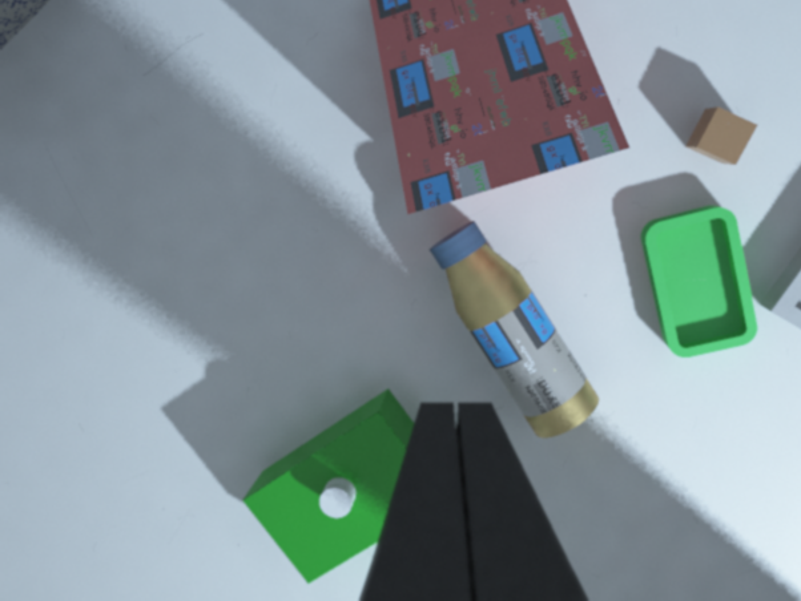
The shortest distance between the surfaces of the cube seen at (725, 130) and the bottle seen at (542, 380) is 11.3 cm.
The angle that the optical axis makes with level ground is 75°.
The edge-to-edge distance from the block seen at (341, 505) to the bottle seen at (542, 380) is 6.3 cm.
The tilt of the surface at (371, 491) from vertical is 90°.
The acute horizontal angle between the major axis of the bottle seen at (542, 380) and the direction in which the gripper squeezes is 56°.
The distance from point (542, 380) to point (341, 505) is 13.5 cm.
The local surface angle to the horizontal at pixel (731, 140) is 0°.
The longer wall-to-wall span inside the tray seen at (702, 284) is 6.9 cm.
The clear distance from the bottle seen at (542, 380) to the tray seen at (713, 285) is 4.8 cm.
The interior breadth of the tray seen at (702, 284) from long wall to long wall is 3.8 cm.
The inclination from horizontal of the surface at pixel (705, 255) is 0°.
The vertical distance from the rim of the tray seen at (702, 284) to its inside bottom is 0.8 cm.
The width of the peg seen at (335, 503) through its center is 1.8 cm.
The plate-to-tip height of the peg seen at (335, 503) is 1.2 cm.
